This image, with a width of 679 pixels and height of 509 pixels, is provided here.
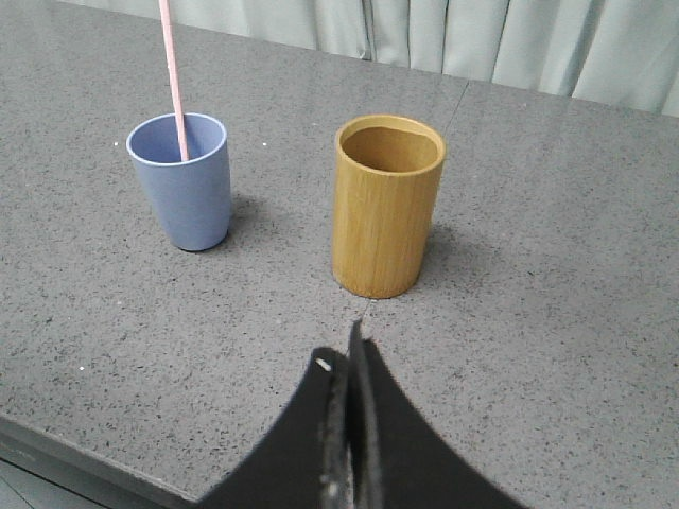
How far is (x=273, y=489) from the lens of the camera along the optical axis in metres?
0.065

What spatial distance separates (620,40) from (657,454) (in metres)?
0.512

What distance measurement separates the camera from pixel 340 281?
450 millimetres

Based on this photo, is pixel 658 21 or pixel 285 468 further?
pixel 658 21

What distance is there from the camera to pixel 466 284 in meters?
0.460

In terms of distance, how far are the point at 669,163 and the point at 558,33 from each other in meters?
0.218

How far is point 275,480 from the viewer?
6.7cm

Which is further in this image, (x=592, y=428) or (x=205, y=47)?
(x=205, y=47)

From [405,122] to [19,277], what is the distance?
0.353 meters

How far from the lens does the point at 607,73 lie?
2.239ft

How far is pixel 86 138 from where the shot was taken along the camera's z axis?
0.615 metres

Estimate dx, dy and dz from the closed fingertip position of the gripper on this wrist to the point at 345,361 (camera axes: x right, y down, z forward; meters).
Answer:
(-0.001, -0.008, -0.013)

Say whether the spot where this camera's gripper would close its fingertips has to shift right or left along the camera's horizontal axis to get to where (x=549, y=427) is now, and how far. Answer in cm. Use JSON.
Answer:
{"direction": "right", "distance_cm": 14.4}

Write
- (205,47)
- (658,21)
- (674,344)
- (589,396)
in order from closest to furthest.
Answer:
(589,396) < (674,344) < (658,21) < (205,47)

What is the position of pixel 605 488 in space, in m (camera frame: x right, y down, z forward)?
(0.171, 0.156, 0.334)

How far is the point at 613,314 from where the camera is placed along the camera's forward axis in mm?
440

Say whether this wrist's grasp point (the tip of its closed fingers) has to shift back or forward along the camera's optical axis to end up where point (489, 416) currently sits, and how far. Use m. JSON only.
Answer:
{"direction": "forward", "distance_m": 0.253}

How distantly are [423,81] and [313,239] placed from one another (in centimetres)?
36.5

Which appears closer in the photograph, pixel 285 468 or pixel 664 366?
pixel 285 468

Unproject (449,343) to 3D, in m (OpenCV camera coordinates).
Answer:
(0.089, 0.080, 0.413)

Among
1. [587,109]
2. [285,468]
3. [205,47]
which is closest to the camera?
[285,468]

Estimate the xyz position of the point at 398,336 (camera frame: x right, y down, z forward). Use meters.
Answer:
(0.050, 0.075, 0.416)

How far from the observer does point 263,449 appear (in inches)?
2.96

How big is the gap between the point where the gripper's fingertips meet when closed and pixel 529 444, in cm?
29.0

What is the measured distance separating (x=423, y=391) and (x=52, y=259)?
34.3cm

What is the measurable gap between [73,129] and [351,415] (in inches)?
25.18

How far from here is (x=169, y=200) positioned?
1.400 feet
